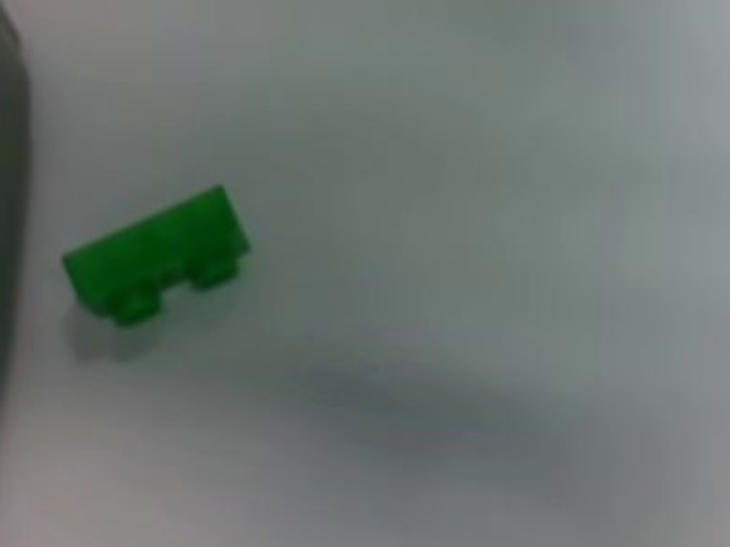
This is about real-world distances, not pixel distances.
**What's the spatial distance between the spot at pixel [24, 233] and the spot at pixel [158, 289]?**
Just about 3.0 cm.

**How far from the camera would you say the spot at pixel [462, 124] is?**
Looks like 22.0 cm.

**Find the distance between the spot at pixel [291, 437] and the block near [158, 255].**
Just about 4.1 cm.

**Estimate the distance between the camera and the block near [158, 255].**
That's 20.0 cm.

**Give an estimate of the distance between the spot at pixel [470, 102] and the spot at pixel [2, 47].**
I get 8.7 cm.

**What's the range from the camera to the spot at pixel [24, 233]?**
That's 21.8 cm.

**How far off is the spot at pixel [470, 102] from whoever took this picture?**
About 22.1 cm.

